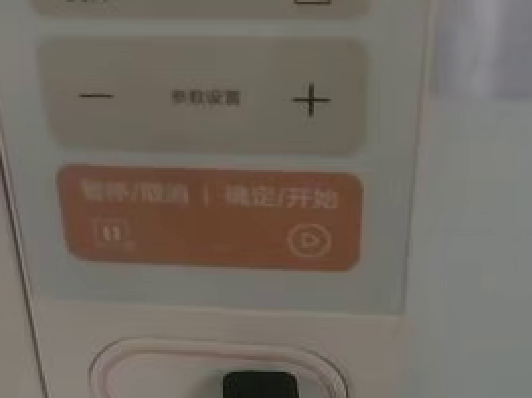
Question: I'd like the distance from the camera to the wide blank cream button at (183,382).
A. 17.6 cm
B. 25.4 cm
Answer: A

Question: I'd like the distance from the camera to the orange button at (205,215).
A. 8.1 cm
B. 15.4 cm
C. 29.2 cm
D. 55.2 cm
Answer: B

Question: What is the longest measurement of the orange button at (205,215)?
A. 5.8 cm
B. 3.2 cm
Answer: A

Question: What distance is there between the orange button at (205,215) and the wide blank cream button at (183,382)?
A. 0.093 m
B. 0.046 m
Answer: B

